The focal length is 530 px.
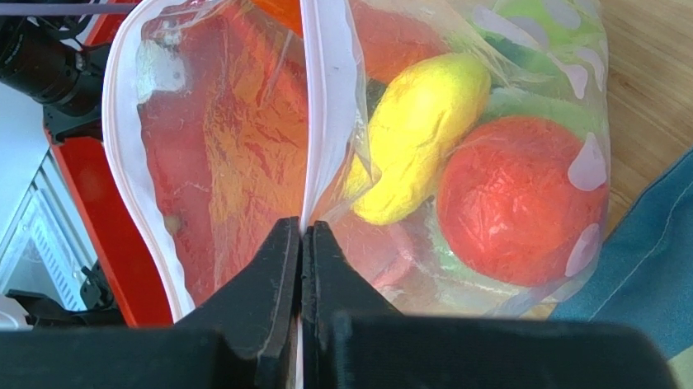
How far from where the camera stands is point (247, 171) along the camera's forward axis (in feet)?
0.55

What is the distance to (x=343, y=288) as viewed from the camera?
0.10 m

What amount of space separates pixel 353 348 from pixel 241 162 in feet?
0.46

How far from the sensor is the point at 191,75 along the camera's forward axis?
0.17 m

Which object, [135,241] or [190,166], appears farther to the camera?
[135,241]

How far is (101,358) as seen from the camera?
0.107 feet

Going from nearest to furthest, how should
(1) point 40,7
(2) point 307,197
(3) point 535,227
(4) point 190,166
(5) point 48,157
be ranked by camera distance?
(2) point 307,197, (4) point 190,166, (3) point 535,227, (1) point 40,7, (5) point 48,157

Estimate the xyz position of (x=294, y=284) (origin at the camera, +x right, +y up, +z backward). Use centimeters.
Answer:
(-1.0, -1.7, -10.1)

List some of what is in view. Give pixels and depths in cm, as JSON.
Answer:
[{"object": "red-orange fruit", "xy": [516, 199], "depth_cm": 22.6}, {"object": "pale zipper strip", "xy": [314, 55], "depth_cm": 13.6}]

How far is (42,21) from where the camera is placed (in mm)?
410

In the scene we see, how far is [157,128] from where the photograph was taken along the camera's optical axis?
6.50 inches

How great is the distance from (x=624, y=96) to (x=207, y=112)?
30.3cm

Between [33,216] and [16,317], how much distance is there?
0.34 m

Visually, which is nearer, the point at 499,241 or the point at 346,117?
the point at 346,117

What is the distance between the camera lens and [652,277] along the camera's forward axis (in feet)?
0.91

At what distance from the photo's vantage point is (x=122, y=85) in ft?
0.53

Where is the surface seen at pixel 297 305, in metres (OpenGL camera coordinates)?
(-0.009, -0.020, -0.098)

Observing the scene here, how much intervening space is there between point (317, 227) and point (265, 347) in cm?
6.9
